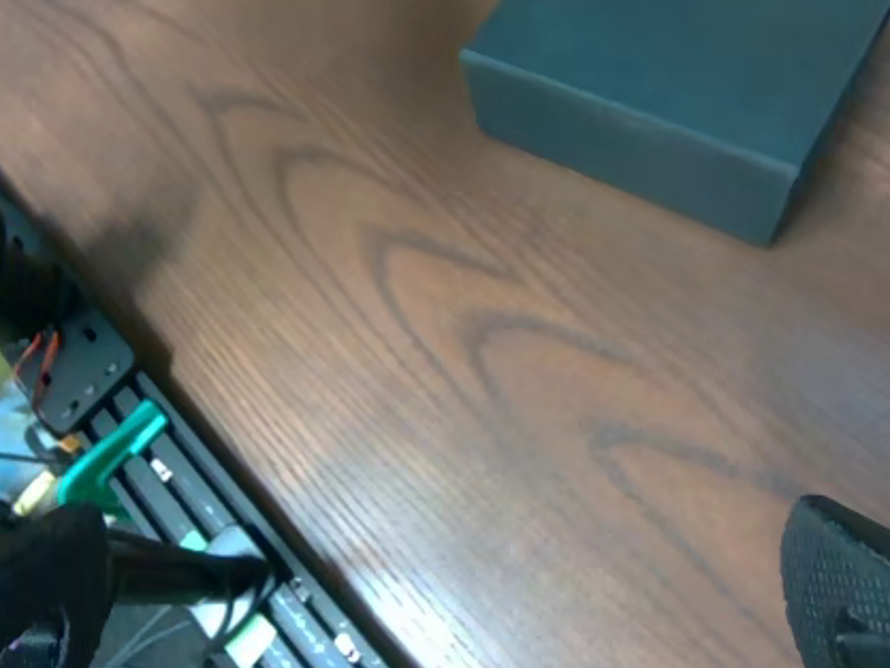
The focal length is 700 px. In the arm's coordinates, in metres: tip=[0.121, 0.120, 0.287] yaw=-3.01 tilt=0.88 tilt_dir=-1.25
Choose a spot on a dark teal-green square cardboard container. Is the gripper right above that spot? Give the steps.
Dark teal-green square cardboard container: pixel (662, 58)
Going straight down, the gripper lands at: (569, 602)
Error right in the picture ≈ 0.076 m
Error up in the picture ≈ 0.269 m
Picture right, in the arm's axes = (cos(yaw), sin(yaw)) = (cos(-3.01), sin(-3.01)) = (-0.991, -0.131)
Picture up, in the arm's axes = (-sin(yaw), cos(yaw)) = (0.131, -0.991)
Move = error right * picture right + error up * picture up = 0.076 * (-0.991, -0.131) + 0.269 * (0.131, -0.991) = (-0.040, -0.277) m
New position = tip + move = (0.121, 0.120) + (-0.040, -0.277) = (0.081, -0.157) m
Length of the move = sqrt((-0.040)^2 + (-0.277)^2) = 0.280 m
Lined up (within 0.02 m)? 0.280 >= 0.02, so no
